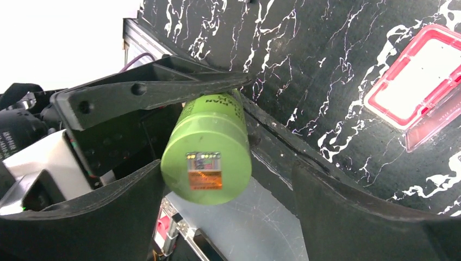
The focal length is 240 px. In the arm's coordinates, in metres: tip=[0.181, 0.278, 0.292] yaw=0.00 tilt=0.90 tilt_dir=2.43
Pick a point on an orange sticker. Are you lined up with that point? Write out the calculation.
Orange sticker: pixel (205, 180)
Where the gripper would land if it went straight down: (227, 163)
Gap right in the image ≈ 0.005 m (as if seen from straight overhead; perspective puts the point's pixel left of the landing spot)
Gap up in the image ≈ -0.001 m
Image right, in the arm's axes = (cos(yaw), sin(yaw)) = (cos(0.00), sin(0.00)) = (1.000, 0.000)
Image up, in the arm's axes = (-sin(yaw), cos(yaw)) = (0.000, 1.000)
Move = gap right · image right + gap up · image up = 0.005 · (1.000, 0.000) + (-0.001) · (0.000, 1.000) = (0.005, -0.001) m
New position = tip + move = (0.181, 0.278) + (0.005, -0.001) = (0.186, 0.277) m
Distance to move = √(0.005² + (-0.001)²) = 0.005 m
Lined up (within 0.02 m)? 0.005 < 0.02, so yes
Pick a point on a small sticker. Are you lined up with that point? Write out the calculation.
Small sticker: pixel (204, 161)
Where the gripper would land if it went straight down: (227, 163)
Gap right in the image ≈ 0.005 m (as if seen from straight overhead; perspective puts the point's pixel left of the landing spot)
Gap up in the image ≈ 0.012 m
Image right, in the arm's axes = (cos(yaw), sin(yaw)) = (cos(0.00), sin(0.00)) = (1.000, 0.000)
Image up, in the arm's axes = (-sin(yaw), cos(yaw)) = (0.000, 1.000)
Move = gap right · image right + gap up · image up = 0.005 · (1.000, 0.000) + 0.012 · (0.000, 1.000) = (0.005, 0.012) m
New position = tip + move = (0.181, 0.278) + (0.005, 0.012) = (0.186, 0.290) m
Distance to move = √(0.005² + 0.012²) = 0.013 m
Lined up (within 0.02 m)? 0.013 < 0.02, so yes
